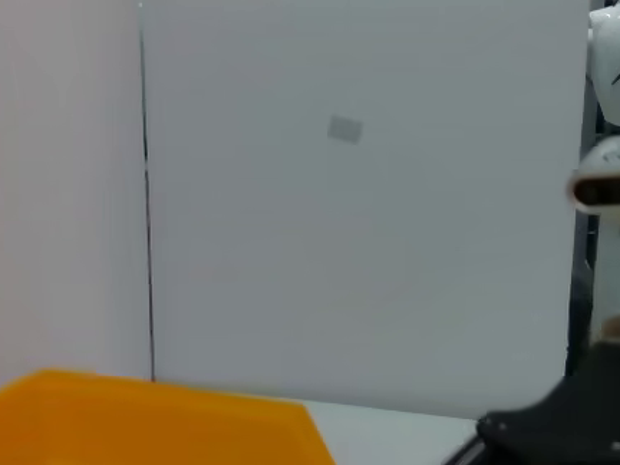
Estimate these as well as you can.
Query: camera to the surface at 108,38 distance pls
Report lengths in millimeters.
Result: approx. 775 mm
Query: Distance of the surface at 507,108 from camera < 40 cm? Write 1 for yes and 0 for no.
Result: 0
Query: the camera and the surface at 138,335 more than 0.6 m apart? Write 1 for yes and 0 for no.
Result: 1
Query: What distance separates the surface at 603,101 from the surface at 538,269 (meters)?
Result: approx. 1.620 m
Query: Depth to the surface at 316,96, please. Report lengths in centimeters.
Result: approx. 80.3 cm
